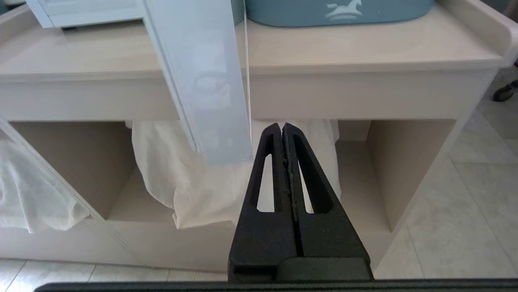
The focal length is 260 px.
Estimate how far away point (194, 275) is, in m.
1.02
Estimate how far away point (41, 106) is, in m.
0.46
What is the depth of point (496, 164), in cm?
128.2
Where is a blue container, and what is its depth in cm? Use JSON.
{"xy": [333, 13], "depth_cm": 41.5}
